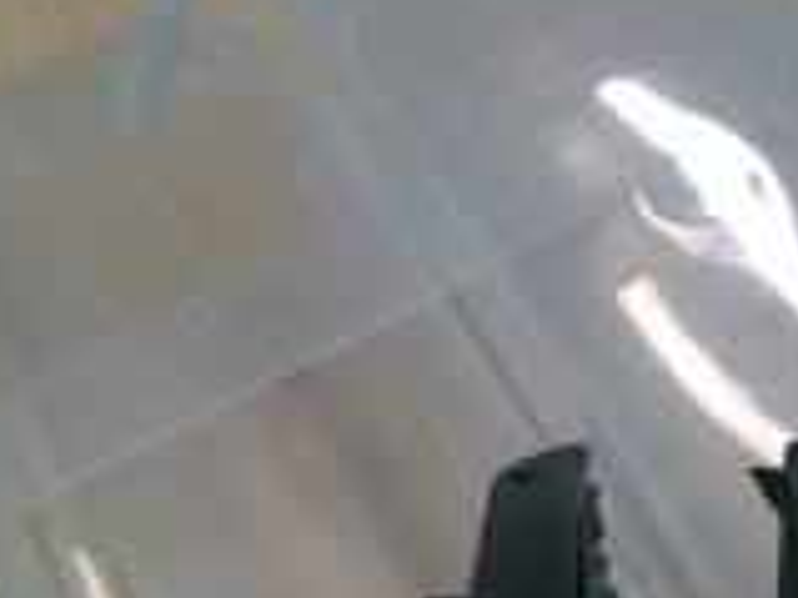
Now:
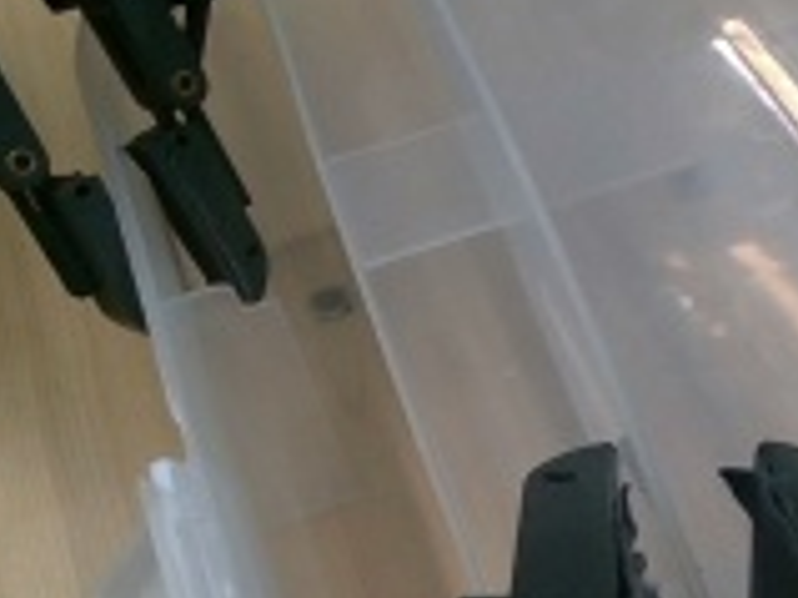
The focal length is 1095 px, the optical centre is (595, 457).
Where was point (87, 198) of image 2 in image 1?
moved
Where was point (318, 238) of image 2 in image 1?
out of view
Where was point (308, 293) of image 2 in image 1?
out of view
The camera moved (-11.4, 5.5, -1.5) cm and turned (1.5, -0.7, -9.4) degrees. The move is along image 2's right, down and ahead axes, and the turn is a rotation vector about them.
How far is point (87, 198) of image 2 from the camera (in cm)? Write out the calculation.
In image 1: it moved, so can't triangulate
Depth ≈ 21.6 cm
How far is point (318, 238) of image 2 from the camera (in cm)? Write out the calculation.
In image 1: out of view, so can't triangulate
Depth ≈ 33.8 cm
